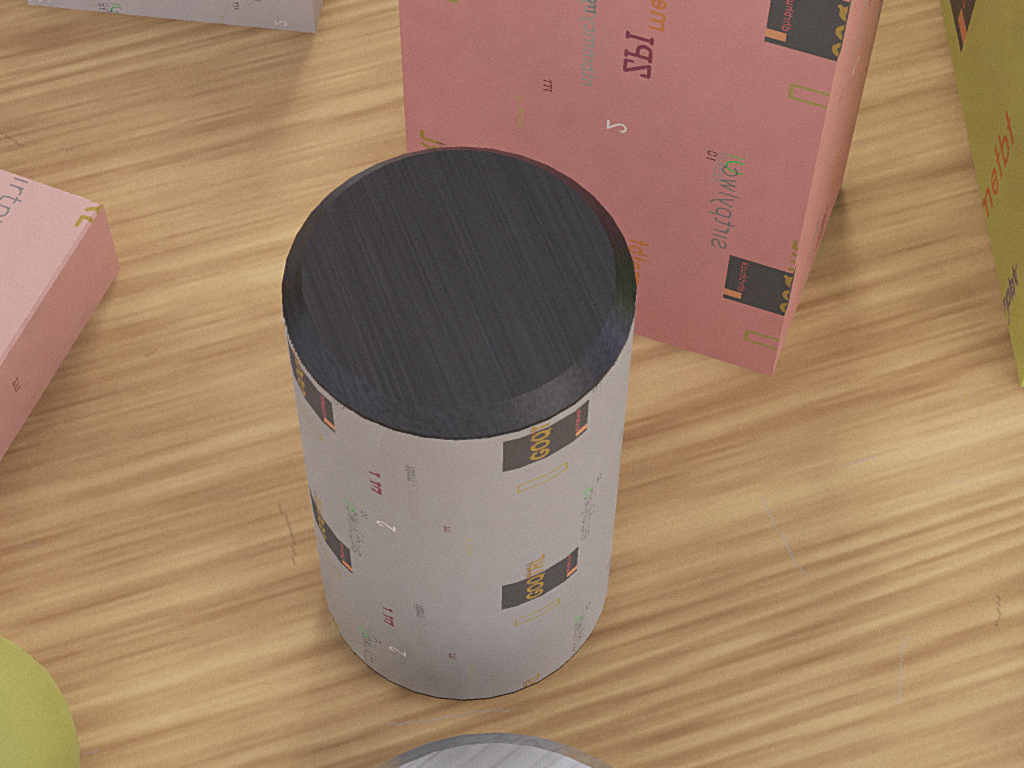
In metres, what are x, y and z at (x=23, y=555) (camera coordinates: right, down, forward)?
(-0.114, 0.040, 0.492)

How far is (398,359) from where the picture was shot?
0.377 m

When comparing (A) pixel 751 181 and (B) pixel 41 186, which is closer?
(A) pixel 751 181

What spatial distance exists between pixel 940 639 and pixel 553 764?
0.350 feet

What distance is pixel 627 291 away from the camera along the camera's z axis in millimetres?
388

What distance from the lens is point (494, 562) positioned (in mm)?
414

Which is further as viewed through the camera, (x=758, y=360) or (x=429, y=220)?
(x=758, y=360)

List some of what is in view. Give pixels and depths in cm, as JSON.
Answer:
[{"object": "can", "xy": [461, 413], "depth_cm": 37.2}]

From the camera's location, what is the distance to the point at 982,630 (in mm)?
484

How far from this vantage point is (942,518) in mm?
499

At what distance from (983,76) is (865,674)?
6.49 inches

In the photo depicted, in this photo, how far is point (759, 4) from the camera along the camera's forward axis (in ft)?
1.364

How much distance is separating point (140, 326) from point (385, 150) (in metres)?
0.082

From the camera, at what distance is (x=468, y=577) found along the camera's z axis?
1.372 ft

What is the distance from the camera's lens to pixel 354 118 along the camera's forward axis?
0.564m

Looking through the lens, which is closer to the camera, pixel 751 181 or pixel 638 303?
pixel 751 181

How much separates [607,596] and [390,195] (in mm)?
132

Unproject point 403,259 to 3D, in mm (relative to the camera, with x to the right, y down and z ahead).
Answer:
(-20, -23, 388)
